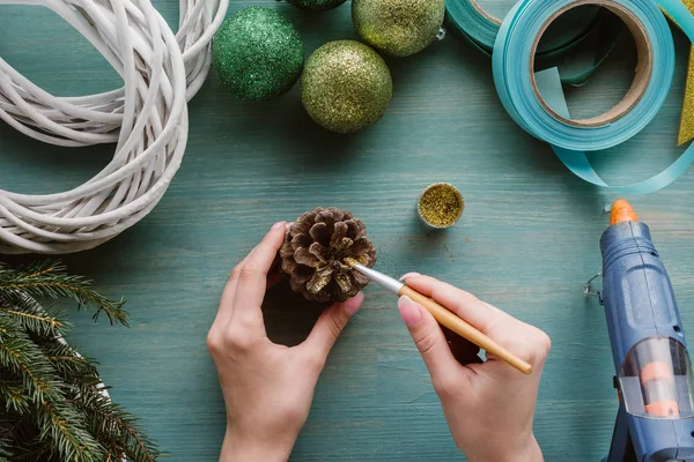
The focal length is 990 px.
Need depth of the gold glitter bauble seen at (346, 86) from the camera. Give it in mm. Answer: 631
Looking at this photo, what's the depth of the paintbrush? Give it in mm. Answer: 605
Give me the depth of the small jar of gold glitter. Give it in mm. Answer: 688
